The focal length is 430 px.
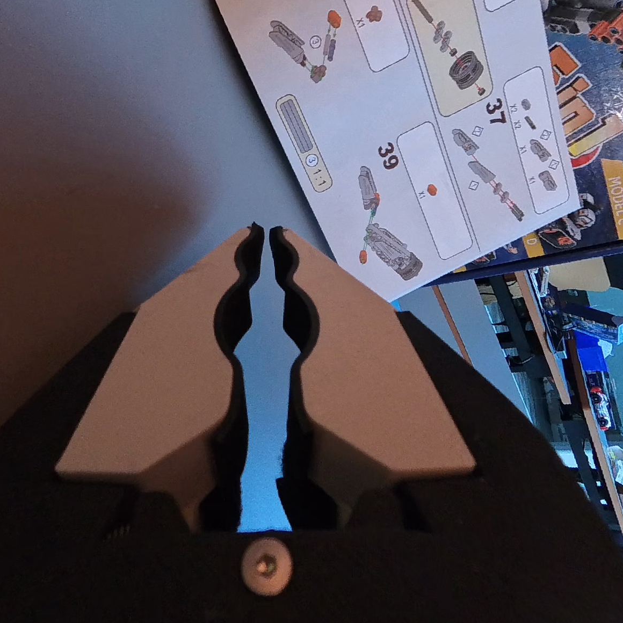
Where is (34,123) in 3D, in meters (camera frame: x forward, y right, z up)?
(0.098, -0.070, 0.047)

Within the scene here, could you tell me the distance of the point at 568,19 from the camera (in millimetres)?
185

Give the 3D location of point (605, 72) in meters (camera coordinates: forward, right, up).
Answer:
(0.194, 0.129, 0.108)

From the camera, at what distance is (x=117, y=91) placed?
0.401 feet

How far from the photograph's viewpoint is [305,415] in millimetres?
75

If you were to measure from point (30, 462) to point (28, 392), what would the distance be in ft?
0.10

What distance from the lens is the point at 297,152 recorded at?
196mm

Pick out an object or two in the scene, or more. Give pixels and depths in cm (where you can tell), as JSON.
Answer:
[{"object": "room floor", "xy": [493, 339]}, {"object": "open instruction booklet", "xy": [372, 29], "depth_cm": 17.6}]

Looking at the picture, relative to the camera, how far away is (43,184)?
9.8 cm

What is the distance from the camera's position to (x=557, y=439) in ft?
16.67

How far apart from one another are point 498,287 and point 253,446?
1.91 m

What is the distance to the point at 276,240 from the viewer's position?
0.397 feet

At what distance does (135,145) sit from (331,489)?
0.11 meters

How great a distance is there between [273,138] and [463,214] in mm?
103

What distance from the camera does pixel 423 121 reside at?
198mm
